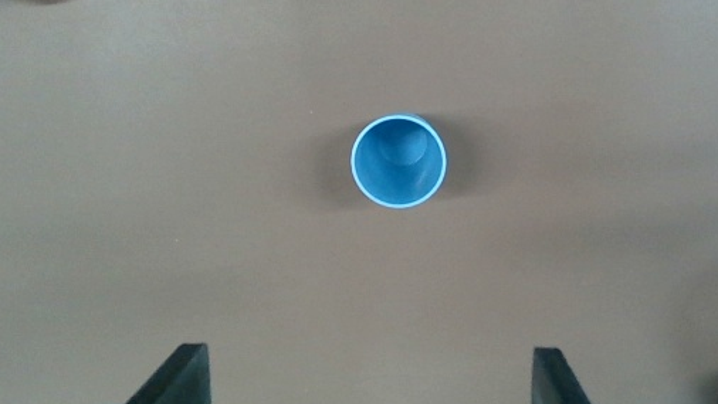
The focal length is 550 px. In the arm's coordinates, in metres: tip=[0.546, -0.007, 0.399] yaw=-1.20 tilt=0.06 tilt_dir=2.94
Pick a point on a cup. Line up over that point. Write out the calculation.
Cup: at (398, 152)
Spot straight below the gripper: (410, 155)
Offset right in the picture ≈ -0.012 m
Offset up in the picture ≈ 0.003 m
Picture right, in the arm's axes = (cos(yaw), sin(yaw)) = (cos(-1.20), sin(-1.20)) = (0.362, -0.932)
Picture up, in the arm's axes = (-sin(yaw), cos(yaw)) = (0.932, 0.362)
Move = offset right * picture right + offset up * picture up = -0.012 * (0.362, -0.932) + 0.003 * (0.932, 0.362) = (-0.002, 0.012) m
Target = tip + move = (0.546, -0.007) + (-0.002, 0.012) = (0.544, 0.005) m
Distance to move = sqrt((-0.002)^2 + 0.012^2) = 0.012 m
Lined up before the move (within 0.02 m)? 0.012 < 0.02, so yes
